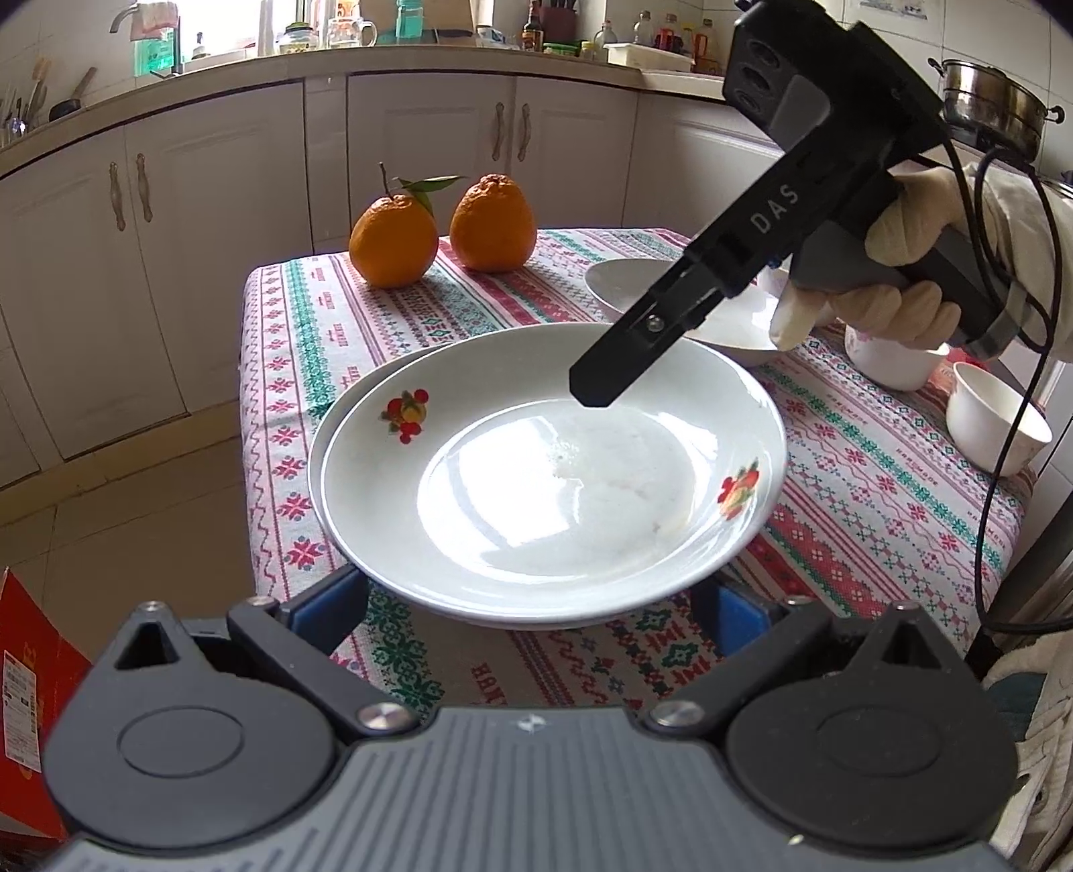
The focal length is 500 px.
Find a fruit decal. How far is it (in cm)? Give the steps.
Pixel: (404, 416)
Opposite edges: (389, 432), (428, 393)
Size in the image = √((428 - 389)² + (432 - 393)²) = 55 px
Actual size ≈ 2.4 cm
Distance from the camera = focal length · actual size / size in the image = 500 · 2.4 / 55 = 21.8 cm
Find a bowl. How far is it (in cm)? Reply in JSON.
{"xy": [899, 367], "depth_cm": 32.9}
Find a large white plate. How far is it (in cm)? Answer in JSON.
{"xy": [527, 507], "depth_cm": 18.9}
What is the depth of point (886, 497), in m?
0.247
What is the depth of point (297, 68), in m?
0.654
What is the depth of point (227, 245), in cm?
81.9
